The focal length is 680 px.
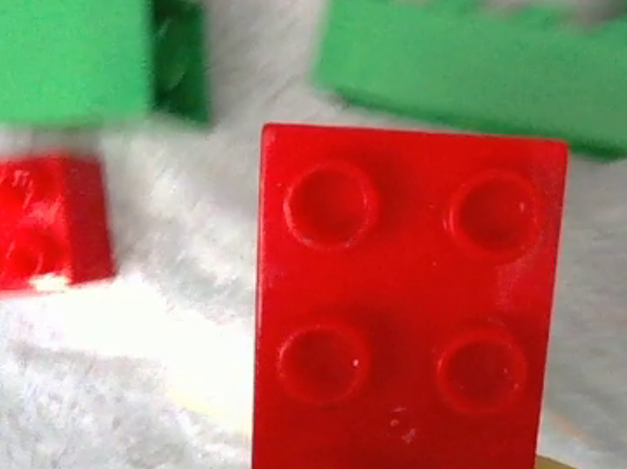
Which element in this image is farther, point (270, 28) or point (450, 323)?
point (270, 28)

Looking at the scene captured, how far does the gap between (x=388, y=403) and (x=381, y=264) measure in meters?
0.014

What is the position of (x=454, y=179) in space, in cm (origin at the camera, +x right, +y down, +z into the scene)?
(1.4, -0.5, 6.6)

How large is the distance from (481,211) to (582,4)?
10.4 cm

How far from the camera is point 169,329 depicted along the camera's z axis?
0.569ft

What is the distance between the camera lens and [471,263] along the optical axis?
6.6 centimetres

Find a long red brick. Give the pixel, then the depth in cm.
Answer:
(405, 384), 6.8 cm

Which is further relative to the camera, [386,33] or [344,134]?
[386,33]

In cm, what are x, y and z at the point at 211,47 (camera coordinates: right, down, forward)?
(-2.5, -4.5, 16.8)

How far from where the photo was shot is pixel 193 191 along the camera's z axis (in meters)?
0.170

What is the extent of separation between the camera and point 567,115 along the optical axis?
0.390 ft

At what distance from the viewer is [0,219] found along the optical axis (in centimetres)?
16.1

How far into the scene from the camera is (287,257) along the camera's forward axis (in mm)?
69

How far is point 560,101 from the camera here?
0.119 m

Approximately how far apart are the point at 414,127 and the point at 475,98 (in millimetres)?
35

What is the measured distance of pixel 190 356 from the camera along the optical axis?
0.172m

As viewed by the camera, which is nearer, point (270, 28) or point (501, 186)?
point (501, 186)
